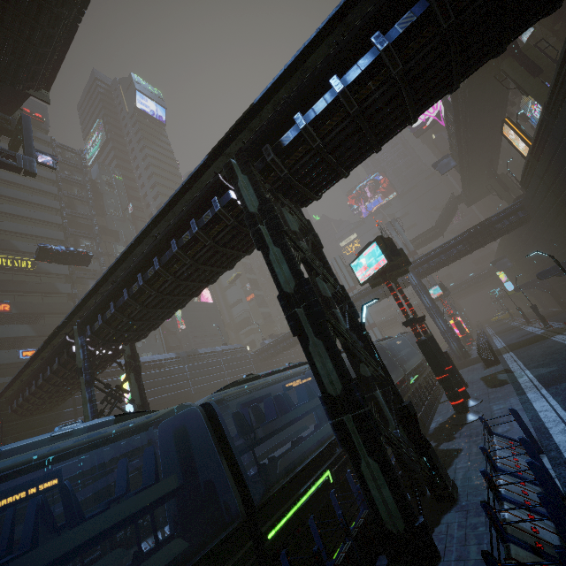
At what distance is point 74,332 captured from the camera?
16156 millimetres

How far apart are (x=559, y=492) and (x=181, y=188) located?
13.2m

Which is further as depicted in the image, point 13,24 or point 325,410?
point 13,24

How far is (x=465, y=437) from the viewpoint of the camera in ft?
36.2

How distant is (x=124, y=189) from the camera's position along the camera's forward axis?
63281 mm

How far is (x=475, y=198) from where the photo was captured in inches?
2162

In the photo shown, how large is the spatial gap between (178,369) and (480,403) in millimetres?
30614

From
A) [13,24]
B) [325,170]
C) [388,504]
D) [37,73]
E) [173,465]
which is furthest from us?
[37,73]

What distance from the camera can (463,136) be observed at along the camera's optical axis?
35.5m

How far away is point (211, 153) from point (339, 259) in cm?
5718

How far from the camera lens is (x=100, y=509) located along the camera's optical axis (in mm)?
4996

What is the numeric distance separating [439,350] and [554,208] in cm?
1853

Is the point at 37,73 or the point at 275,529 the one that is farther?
the point at 37,73

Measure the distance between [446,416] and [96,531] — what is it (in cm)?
1553

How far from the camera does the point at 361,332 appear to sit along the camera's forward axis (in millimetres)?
9578

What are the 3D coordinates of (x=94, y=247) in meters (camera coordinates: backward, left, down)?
(-48.78, 32.55, -6.17)

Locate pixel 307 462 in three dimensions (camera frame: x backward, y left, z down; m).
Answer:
(-8.39, -0.72, 5.34)

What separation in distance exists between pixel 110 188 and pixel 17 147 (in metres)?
37.9

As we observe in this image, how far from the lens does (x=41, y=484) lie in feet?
14.1

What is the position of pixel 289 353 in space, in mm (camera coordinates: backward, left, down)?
(-53938, -1264, 13400)

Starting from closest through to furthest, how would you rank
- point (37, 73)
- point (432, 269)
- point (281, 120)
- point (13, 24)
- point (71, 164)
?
point (281, 120)
point (13, 24)
point (37, 73)
point (432, 269)
point (71, 164)

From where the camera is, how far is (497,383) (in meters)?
16.5

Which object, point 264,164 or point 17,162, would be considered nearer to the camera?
point 264,164
